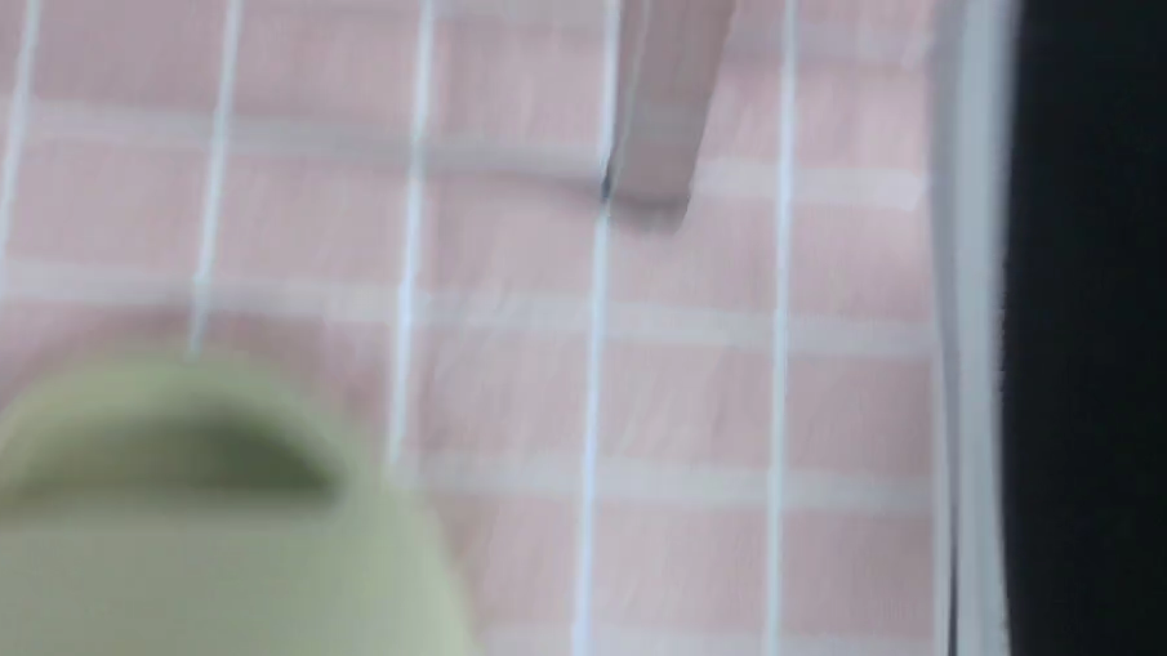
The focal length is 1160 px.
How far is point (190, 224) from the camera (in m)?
0.288
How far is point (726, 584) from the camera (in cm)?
29.0
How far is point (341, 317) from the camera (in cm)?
28.9
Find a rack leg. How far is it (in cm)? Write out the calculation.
Pixel: (662, 103)
Edge pixels: (614, 107), (707, 116)
Size in the image = √((707 - 614)² + (116 - 107)²) = 93 px
Actual size ≈ 2.1 cm
Distance from the camera = focal length · actual size / size in the image = 1160 · 2.1 / 93 = 26.2 cm
